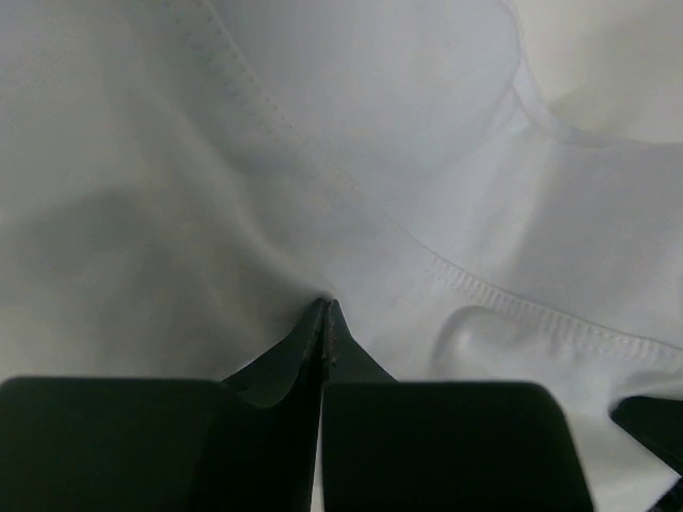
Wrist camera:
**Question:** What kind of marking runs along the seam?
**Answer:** Lines of small stitches

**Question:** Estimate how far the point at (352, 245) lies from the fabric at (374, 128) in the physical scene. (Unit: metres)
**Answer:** 0.042

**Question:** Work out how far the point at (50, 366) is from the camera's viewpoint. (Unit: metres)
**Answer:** 0.108

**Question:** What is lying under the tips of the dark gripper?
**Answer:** A piece of white cloth is under the gripper tips.

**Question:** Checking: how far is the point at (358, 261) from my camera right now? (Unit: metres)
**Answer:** 0.158

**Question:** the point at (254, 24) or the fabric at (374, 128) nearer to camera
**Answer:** point at (254, 24)

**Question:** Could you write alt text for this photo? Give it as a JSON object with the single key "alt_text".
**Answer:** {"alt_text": "Close-up of rumpled white cloth with a stitched seam, with dark gripper fingers at the bottom of the view"}

